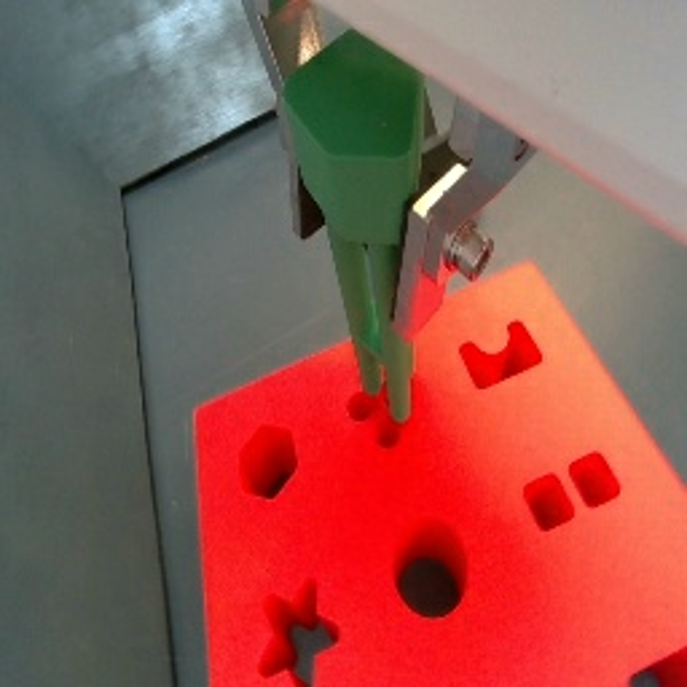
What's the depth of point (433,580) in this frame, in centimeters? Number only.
23.6
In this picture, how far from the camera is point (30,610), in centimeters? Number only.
20.8
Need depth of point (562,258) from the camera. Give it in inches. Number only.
13.3
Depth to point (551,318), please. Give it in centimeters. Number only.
25.1
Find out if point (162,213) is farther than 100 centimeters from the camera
No.
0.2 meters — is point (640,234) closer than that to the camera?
No.
